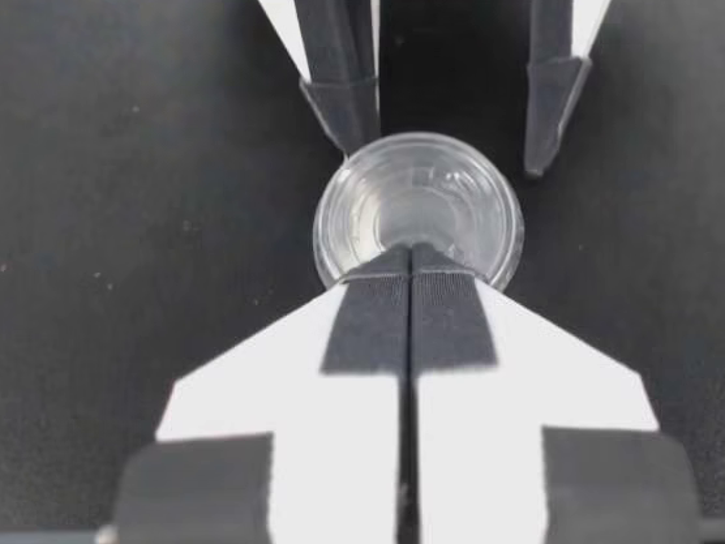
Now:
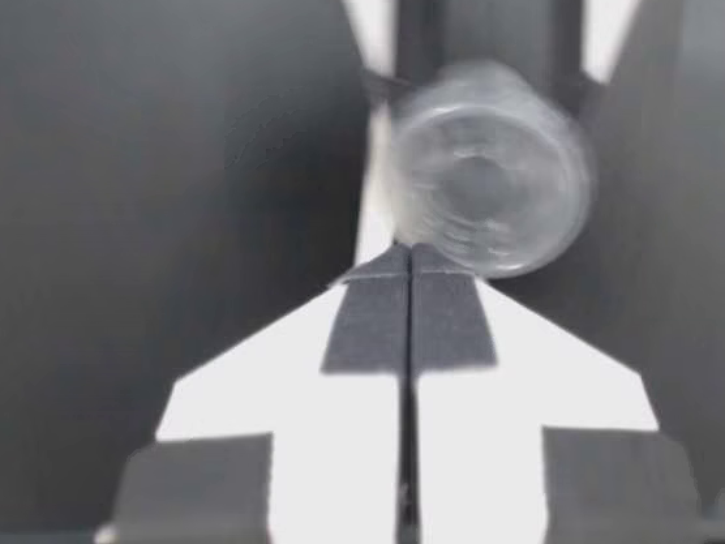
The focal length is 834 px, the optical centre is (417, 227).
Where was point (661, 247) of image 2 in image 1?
[681, 146]
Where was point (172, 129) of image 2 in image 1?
[122, 96]
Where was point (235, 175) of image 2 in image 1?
[197, 137]
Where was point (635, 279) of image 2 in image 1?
[655, 188]
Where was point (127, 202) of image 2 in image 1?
[86, 186]
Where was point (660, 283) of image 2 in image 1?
[684, 188]
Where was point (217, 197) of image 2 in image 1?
[181, 165]
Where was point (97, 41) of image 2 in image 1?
[26, 8]
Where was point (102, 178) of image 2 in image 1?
[56, 162]
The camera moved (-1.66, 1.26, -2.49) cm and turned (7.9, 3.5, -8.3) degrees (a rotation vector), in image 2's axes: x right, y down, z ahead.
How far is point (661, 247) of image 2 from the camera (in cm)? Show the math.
In image 1: (681, 146)
Lens distortion: small
Without the rotation = (681, 146) rotated by (-7.9, -3.5, 8.3) degrees = (626, 296)
Shift in y = 296 − 247 = 49 px
Pixels from centre = 296 − 227 = 69 px
Depth = (focal length × move down − pixels from centre × move ahead) / shift = (834 × 1.26 − 69 × (-2.49)) / 49 = (1050.84 − (-171.81)) / 49 = 1222.65 / 49 = 25.0 cm
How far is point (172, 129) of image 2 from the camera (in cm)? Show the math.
In image 1: (122, 96)
Lens distortion: small
Without the rotation = (122, 96) rotated by (-7.9, -3.5, 8.3) degrees = (83, 165)
Shift in x = 83 − 172 = -89 px
Pixels from centre = 83 − 417 = -334 px
Depth = (focal length × move right − pixels from centre × move ahead) / shift = (834 × (-1.66) − (-334) × (-2.49)) / (-89) = (-1384.44 − 831.66) / (-89) = -2216.1 / (-89) = 24.9 cm
